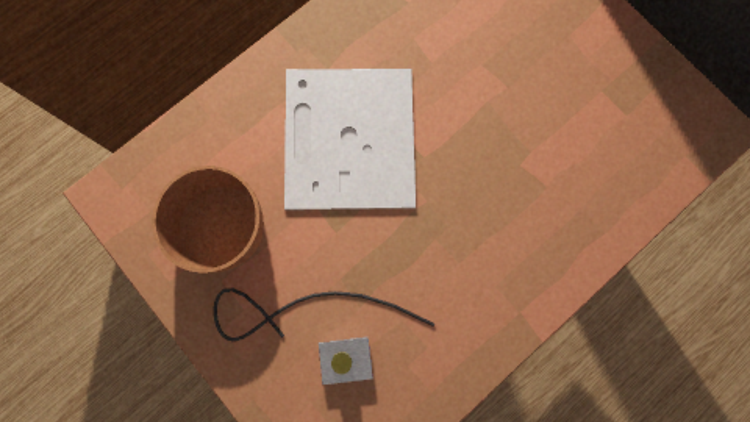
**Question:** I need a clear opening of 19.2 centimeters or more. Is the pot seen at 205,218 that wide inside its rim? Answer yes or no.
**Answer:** no

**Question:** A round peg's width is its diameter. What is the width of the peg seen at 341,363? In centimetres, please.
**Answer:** 2.6

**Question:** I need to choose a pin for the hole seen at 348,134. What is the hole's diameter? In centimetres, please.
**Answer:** 2.4

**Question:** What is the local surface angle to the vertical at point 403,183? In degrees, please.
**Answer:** 90

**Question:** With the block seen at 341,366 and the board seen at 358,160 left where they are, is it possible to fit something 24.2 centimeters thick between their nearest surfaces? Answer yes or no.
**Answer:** no

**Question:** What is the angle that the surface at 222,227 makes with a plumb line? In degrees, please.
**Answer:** 90

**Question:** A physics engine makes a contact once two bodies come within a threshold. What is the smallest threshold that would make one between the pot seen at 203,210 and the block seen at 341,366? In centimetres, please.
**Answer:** 14.4

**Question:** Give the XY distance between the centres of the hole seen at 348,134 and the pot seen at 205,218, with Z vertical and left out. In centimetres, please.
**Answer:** 22.0

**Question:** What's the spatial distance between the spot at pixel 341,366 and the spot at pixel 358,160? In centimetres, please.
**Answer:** 27.8

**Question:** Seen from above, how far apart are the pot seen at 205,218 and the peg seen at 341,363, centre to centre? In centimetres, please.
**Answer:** 24.5

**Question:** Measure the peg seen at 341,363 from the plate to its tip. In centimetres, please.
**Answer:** 2.5

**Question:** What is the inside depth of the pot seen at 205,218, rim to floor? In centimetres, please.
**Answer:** 8.7

